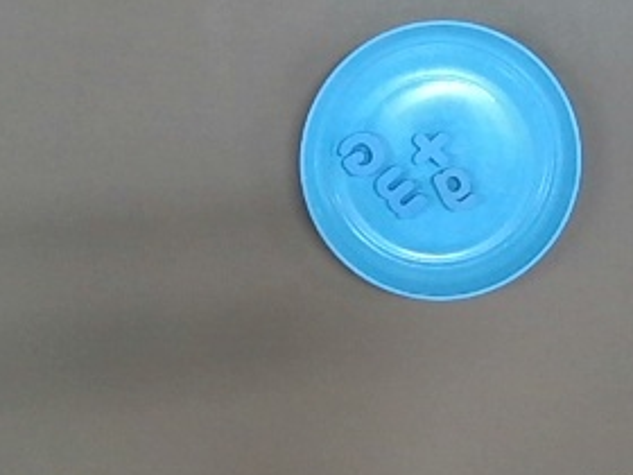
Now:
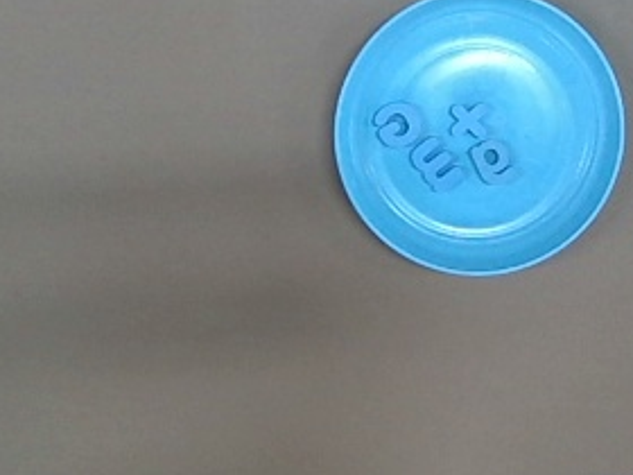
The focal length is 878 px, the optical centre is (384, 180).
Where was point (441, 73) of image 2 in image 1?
[403, 104]
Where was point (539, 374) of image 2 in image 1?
[506, 395]
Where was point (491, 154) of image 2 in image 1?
[453, 182]
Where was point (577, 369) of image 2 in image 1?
[543, 390]
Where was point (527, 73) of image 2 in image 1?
[487, 102]
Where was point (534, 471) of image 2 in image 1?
out of view
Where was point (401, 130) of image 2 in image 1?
[365, 159]
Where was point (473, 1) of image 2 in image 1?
[432, 33]
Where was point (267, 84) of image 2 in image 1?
[234, 117]
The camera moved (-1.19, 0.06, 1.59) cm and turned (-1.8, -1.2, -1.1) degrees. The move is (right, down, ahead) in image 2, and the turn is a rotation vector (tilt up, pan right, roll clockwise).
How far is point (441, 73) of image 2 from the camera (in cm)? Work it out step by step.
Match in image 1: (403, 104)
Lens distortion: small
Without the rotation = (403, 104) rotated by (1.8, 1.2, 1.1) degrees = (423, 77)
Disparity in x = 423 - 441 = -18 px
Pixels from centre = 423 - 384 = 39 px
Depth = (focal length * move right - pixels from centre * move ahead) / disparity = (878 * (-1.19) - 39 * 1.59) / (-18) = (-1044.82 - 62.01) / (-18) = -1106.83 / (-18) = 61.5 cm
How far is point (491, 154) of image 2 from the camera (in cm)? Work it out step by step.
Match in image 1: (453, 182)
Lens distortion: small
Without the rotation = (453, 182) rotated by (1.8, 1.2, 1.1) degrees = (472, 156)
Disparity in x = 472 - 491 = -19 px
Pixels from centre = 472 - 384 = 88 px
Depth = (focal length * move right - pixels from centre * move ahead) / disparity = (878 * (-1.19) - 88 * 1.59) / (-19) = (-1044.82 - 139.92) / (-19) = -1184.74 / (-19) = 62.4 cm
